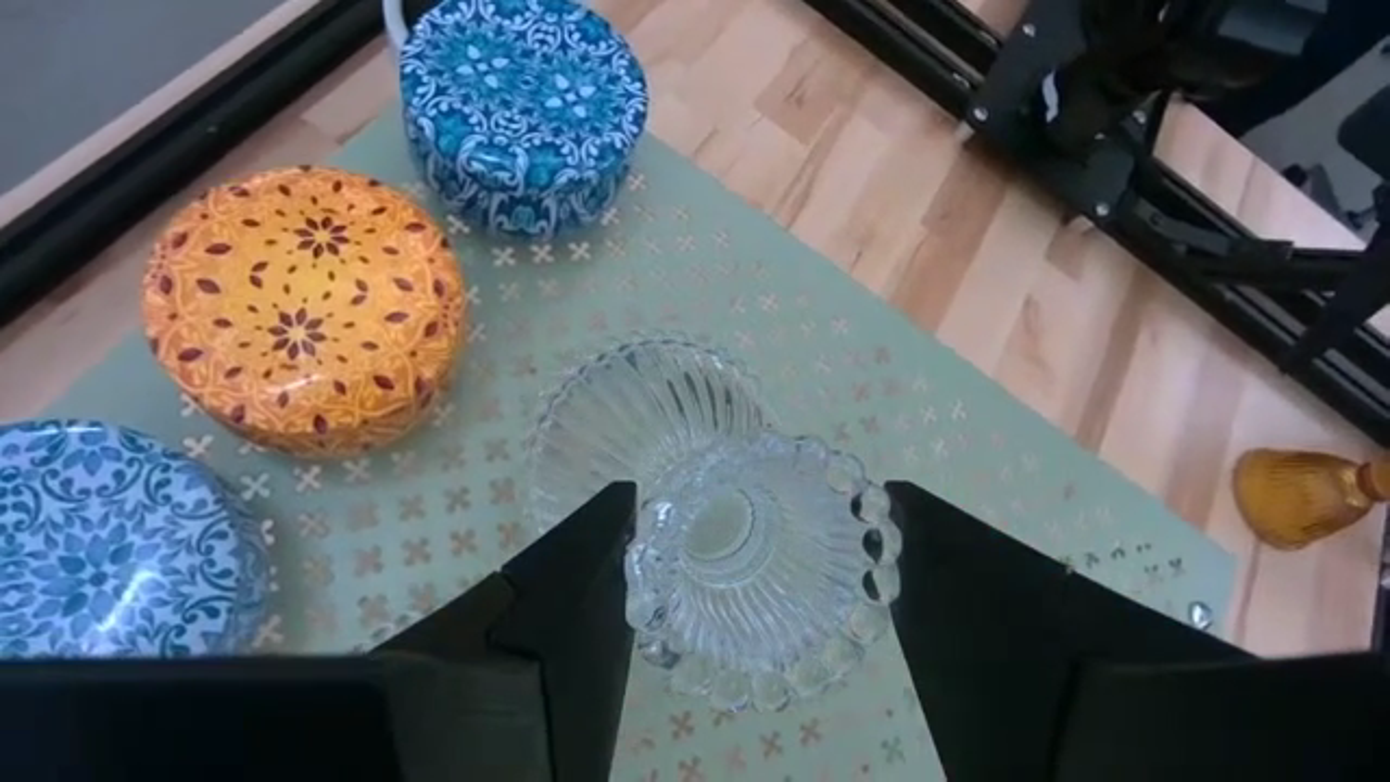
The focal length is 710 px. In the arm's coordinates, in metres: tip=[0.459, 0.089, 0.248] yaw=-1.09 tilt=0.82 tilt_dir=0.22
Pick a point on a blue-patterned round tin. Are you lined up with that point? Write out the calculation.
Blue-patterned round tin: at (524, 83)
Where the gripper would land if lowered vertically: (648, 605)
Gap right in the image ≈ -0.048 m
Gap up in the image ≈ 0.123 m
Image right, in the arm's axes = (cos(yaw), sin(yaw)) = (cos(-1.09), sin(-1.09)) = (0.462, -0.887)
Image up, in the arm's axes = (-sin(yaw), cos(yaw)) = (0.887, 0.462)
Move = gap right × image right + gap up × image up = -0.048 × (0.462, -0.887) + 0.123 × (0.887, 0.462) = (0.087, 0.099) m
New position = tip + move = (0.459, 0.089) + (0.087, 0.099) = (0.546, 0.188) m
Distance to move = √(0.087² + 0.099²) = 0.132 m
Lined up (within 0.02 m)? 0.132 ≥ 0.02, so no
